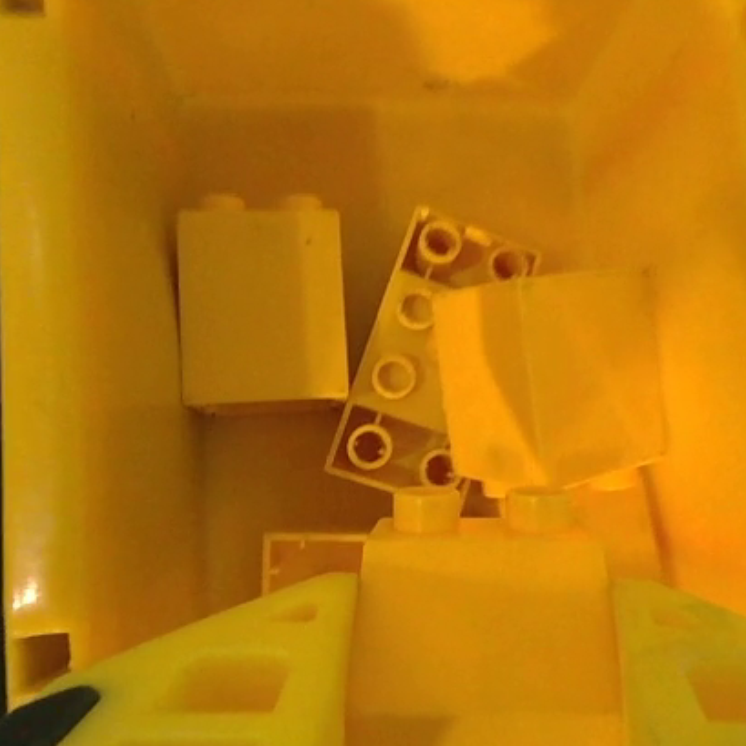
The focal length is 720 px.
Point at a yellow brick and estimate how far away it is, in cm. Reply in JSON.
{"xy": [263, 309], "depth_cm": 14.1}
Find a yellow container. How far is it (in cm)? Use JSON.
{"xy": [586, 108], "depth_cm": 17.6}
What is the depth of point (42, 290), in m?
0.09
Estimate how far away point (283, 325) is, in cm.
14.1
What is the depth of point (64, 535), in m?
0.09
